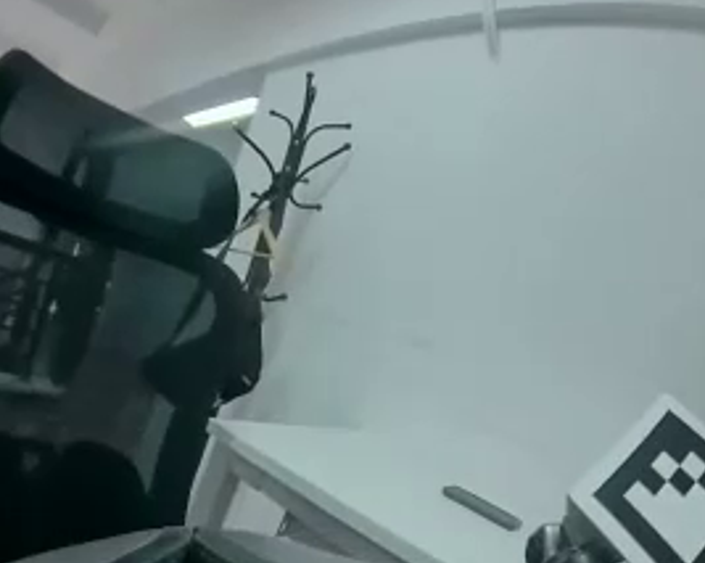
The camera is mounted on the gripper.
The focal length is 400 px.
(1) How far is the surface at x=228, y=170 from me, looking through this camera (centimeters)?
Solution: 53.4 centimeters.
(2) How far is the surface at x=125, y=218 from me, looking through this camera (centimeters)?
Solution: 43.7 centimeters.
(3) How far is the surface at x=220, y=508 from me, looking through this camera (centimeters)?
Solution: 62.9 centimeters.
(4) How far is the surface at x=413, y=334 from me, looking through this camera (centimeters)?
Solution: 117.3 centimeters.
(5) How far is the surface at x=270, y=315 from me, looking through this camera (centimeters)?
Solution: 140.2 centimeters.
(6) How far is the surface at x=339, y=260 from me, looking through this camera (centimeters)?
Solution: 135.6 centimeters.
